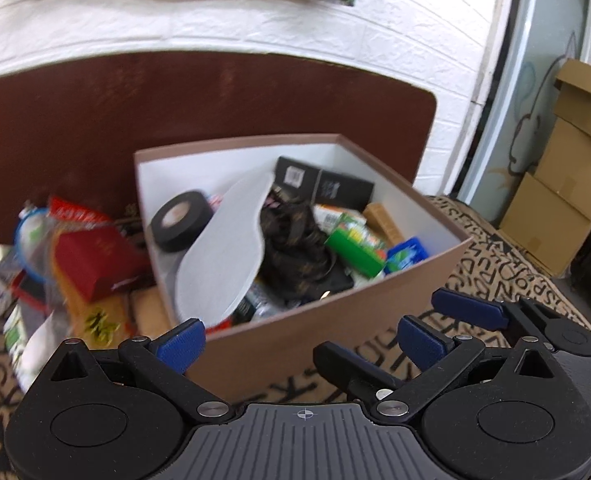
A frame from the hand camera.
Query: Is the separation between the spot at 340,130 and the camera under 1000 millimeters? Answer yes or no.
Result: Yes.
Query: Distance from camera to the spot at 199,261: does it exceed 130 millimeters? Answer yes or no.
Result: Yes.
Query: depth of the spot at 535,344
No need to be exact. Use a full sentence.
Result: Measured from the camera, the spot at 535,344 is 74 millimeters away.
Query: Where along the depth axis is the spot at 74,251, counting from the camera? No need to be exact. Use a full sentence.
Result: Relative to the camera, the spot at 74,251 sits at a depth of 229 millimeters.
